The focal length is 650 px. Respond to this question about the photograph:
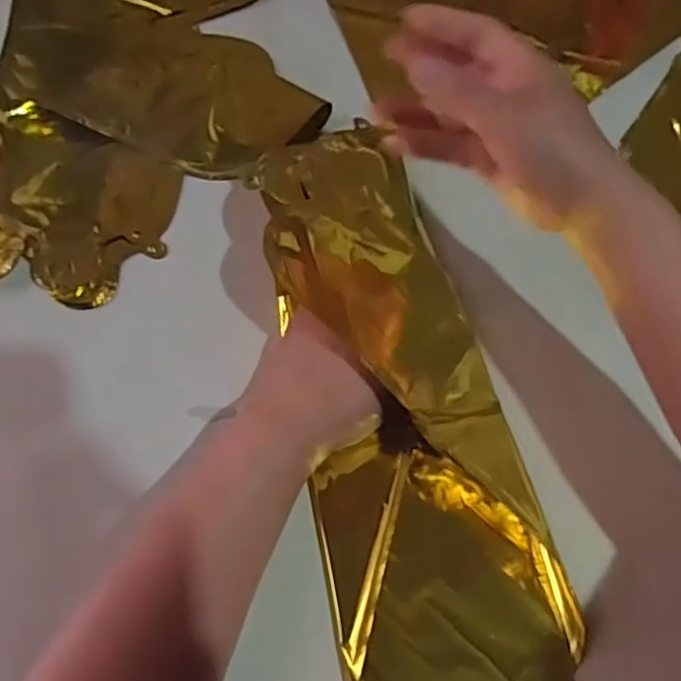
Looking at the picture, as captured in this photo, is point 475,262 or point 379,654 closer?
point 379,654

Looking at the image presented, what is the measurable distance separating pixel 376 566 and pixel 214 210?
285 millimetres

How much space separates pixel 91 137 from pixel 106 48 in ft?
0.407

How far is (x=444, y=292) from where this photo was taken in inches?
17.14

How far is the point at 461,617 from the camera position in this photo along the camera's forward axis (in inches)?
13.42

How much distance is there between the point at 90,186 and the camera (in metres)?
0.483

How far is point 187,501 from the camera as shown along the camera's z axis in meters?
0.320

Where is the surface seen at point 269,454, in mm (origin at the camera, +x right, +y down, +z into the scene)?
(-37, 60, 337)

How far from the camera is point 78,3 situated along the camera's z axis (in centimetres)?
60.9

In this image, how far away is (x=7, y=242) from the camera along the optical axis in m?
0.448

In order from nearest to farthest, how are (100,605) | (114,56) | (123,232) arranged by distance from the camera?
1. (100,605)
2. (123,232)
3. (114,56)

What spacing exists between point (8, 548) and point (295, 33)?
1.629 ft

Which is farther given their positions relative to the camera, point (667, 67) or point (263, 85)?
point (667, 67)

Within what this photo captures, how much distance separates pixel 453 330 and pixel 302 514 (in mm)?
155

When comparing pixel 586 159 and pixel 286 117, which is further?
pixel 286 117

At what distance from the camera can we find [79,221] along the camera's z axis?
46.2 centimetres

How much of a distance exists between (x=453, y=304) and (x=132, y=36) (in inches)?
15.77

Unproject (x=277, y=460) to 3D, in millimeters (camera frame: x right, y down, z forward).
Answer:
(-33, 63, 339)

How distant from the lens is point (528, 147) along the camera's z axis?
0.338 meters

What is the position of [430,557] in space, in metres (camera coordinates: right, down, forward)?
(0.050, 0.120, 0.354)

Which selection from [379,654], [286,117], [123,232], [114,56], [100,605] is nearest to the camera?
[100,605]

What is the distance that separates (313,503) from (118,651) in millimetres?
129

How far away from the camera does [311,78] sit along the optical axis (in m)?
0.579
